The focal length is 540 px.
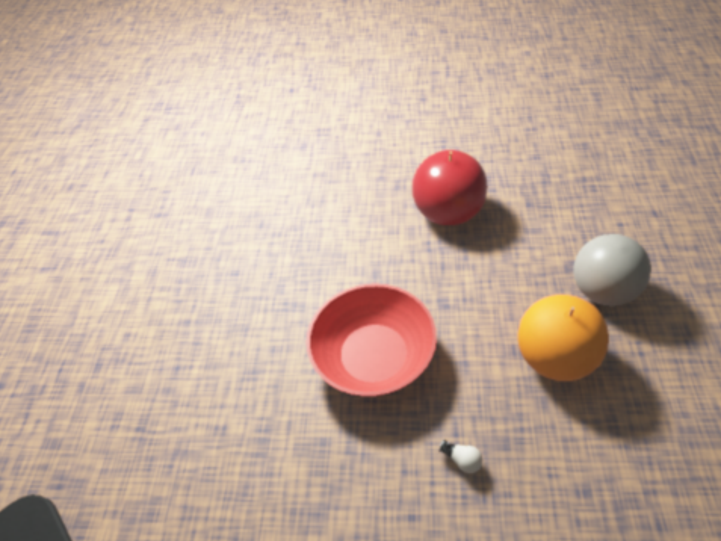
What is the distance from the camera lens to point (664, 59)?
2.471ft

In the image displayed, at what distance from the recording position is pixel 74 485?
46.1 cm

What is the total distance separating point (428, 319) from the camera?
19.24 inches

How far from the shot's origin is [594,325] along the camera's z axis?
43.1 centimetres

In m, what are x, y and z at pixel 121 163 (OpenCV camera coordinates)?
(-0.314, -0.139, 0.730)

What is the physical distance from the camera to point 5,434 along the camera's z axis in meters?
0.499

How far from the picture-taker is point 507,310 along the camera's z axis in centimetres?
52.4

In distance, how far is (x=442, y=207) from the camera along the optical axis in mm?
556

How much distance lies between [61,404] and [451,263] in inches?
15.89

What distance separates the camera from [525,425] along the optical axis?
45.1 cm

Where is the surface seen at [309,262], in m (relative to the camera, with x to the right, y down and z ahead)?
(-0.055, -0.008, 0.590)

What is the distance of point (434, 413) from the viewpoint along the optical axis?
0.466 meters

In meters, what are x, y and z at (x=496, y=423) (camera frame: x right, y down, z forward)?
(0.117, 0.131, 0.454)

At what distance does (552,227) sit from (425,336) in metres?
0.206

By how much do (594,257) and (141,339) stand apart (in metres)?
0.444
